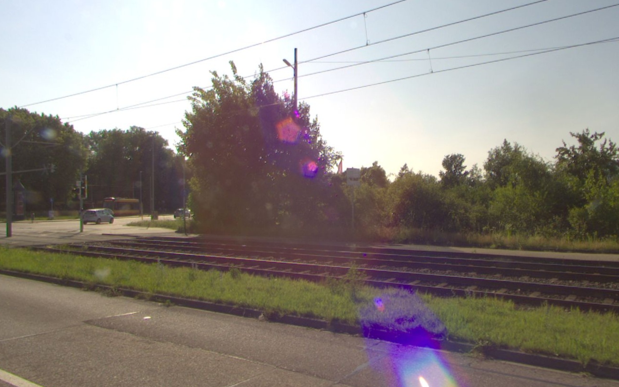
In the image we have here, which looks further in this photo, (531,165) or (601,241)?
(531,165)

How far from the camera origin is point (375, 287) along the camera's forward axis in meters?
9.51

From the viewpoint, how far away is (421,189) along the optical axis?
24.2 m

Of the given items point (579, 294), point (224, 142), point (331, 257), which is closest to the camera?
point (579, 294)

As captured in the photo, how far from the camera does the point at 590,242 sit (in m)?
17.3

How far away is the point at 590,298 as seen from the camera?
844 centimetres

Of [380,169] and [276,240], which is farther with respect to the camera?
[380,169]

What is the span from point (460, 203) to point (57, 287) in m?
18.6

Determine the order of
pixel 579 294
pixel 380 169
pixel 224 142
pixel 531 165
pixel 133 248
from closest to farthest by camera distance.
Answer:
pixel 579 294 → pixel 133 248 → pixel 531 165 → pixel 224 142 → pixel 380 169

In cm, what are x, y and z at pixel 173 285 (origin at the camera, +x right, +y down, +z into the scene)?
(-255, 167, 893)

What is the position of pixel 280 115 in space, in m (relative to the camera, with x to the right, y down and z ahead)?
(-1.81, -4.73, 29.68)

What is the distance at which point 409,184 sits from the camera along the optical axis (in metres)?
24.9

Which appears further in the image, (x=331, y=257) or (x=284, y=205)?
(x=284, y=205)

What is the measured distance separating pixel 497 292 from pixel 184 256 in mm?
11233

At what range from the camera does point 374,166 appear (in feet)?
161

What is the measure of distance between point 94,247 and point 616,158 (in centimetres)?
3689

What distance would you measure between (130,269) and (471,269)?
27.8 ft

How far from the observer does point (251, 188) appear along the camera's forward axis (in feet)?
101

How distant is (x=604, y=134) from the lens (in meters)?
34.8

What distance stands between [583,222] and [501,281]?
11.4m

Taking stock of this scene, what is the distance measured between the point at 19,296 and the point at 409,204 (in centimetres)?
1953

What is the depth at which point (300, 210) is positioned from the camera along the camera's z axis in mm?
29017

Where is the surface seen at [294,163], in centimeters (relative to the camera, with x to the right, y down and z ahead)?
(-90, -184, 2970)
